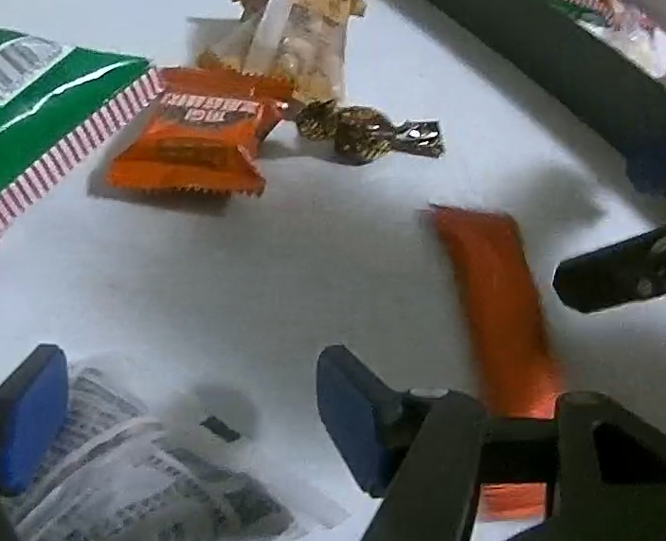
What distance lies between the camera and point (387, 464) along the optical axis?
105 millimetres

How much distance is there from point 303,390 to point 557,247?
0.114 m

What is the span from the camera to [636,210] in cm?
27.4

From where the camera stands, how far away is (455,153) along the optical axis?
0.925 feet

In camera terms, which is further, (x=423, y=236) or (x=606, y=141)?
(x=606, y=141)

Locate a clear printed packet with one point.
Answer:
(145, 473)

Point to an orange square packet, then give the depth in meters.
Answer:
(191,148), 0.231 meters

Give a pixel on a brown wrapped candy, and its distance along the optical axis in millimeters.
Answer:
[360, 129], 259 millimeters

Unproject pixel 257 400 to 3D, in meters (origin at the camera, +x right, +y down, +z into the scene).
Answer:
(-0.020, 0.036, 0.191)

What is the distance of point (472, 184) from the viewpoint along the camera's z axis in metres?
0.269

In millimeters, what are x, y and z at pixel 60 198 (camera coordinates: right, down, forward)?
(-96, -25, 234)

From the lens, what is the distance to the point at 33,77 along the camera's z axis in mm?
189

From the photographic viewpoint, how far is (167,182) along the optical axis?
229mm

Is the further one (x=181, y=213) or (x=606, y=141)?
(x=606, y=141)

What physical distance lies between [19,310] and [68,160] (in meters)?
0.049

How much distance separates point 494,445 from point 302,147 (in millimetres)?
195

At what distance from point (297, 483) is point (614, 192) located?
7.28 inches

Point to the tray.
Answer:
(513, 26)

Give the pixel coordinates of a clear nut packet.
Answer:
[285, 26]

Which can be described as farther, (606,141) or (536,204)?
(606,141)

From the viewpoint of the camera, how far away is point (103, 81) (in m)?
0.202

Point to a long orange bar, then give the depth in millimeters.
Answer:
[495,288], 224 millimeters

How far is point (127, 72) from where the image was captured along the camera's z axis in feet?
0.680
